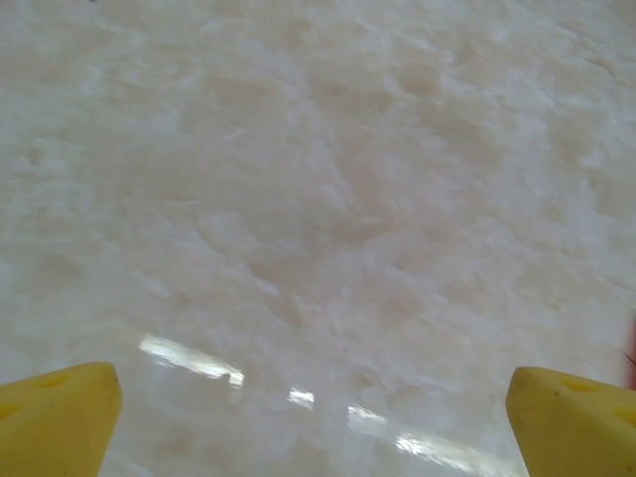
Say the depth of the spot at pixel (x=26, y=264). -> 9.5 in
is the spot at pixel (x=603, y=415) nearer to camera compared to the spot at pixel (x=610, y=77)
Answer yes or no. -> yes
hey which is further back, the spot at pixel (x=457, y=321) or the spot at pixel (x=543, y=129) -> the spot at pixel (x=543, y=129)
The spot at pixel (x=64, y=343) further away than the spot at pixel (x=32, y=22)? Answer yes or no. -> no
